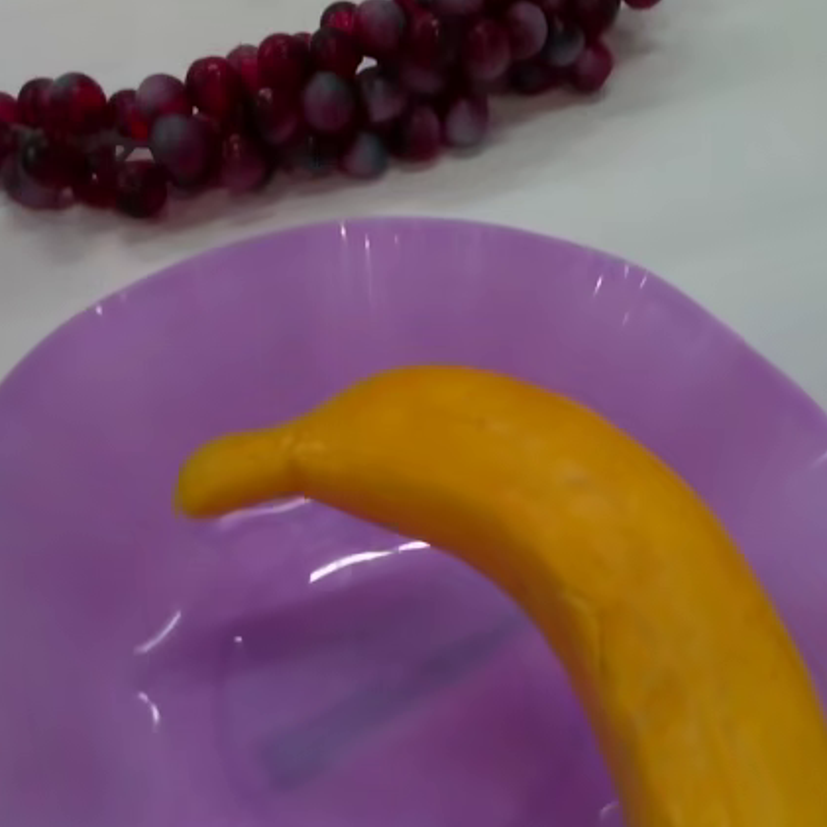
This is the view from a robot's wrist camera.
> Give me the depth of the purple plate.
Approximately 11.1 inches
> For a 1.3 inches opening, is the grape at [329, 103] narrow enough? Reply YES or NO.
YES
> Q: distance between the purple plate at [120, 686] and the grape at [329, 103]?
Approximately 8.2 inches
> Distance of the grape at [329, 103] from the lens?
Approximately 15.8 inches
